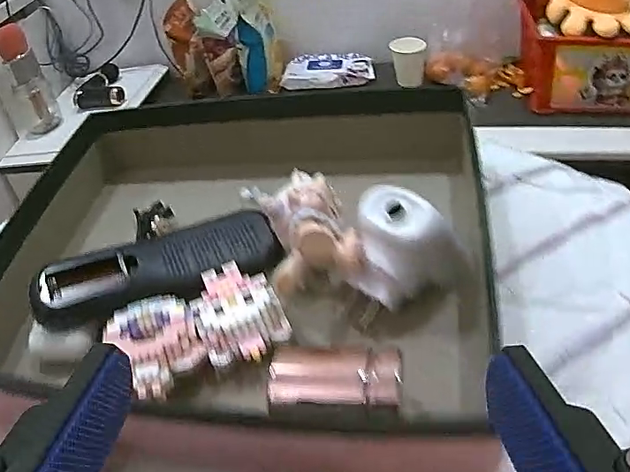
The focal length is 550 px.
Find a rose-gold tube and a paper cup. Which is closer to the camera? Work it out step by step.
Rose-gold tube: at (335, 377), depth ≈ 20.5 cm
Paper cup: at (406, 57), depth ≈ 105.5 cm
Depths: 20.5 < 105.5
Closer to the camera: rose-gold tube
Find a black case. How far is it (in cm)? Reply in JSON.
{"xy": [158, 264], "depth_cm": 29.5}
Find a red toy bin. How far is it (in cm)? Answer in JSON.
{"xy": [604, 54], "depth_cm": 84.9}
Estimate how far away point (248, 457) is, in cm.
21.0
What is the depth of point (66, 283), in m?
0.28
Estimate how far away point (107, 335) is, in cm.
26.3
